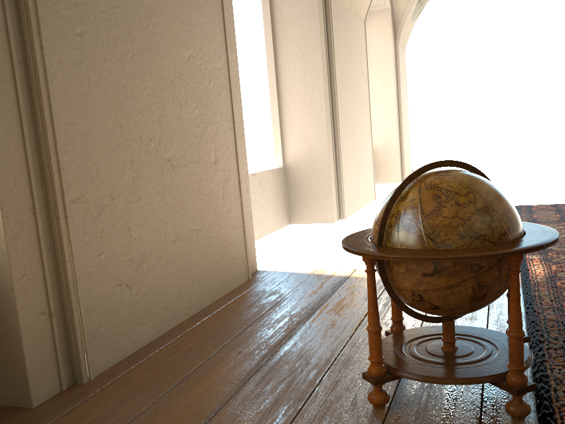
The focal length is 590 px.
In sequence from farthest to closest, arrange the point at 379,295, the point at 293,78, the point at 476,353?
the point at 293,78 → the point at 379,295 → the point at 476,353

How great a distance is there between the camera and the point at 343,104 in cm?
1186

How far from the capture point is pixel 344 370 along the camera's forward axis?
4.17 m

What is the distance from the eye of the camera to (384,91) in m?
18.3

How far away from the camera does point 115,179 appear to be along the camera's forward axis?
15.6ft

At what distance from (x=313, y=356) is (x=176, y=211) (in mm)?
2048

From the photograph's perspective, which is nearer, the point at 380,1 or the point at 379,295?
the point at 379,295

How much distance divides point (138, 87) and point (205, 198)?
1.49m

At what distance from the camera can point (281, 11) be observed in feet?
36.1

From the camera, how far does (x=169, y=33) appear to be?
5.67 meters

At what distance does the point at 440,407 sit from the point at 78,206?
9.39ft

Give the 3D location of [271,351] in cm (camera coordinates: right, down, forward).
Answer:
(-9, 111, 466)

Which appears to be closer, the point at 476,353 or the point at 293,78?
the point at 476,353

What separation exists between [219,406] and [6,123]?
2.31 metres

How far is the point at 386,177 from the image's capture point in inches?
735

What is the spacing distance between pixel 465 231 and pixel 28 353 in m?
2.93

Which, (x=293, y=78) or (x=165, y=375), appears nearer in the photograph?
(x=165, y=375)

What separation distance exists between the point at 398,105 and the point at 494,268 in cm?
1597

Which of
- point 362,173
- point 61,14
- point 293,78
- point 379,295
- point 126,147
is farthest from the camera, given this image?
point 362,173

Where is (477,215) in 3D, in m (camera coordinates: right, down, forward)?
(1.08, 0.02, 3.27)

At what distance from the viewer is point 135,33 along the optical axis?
5.12 m

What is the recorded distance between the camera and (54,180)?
4112 mm

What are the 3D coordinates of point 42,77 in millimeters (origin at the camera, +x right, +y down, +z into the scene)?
(-1653, -924, 4048)
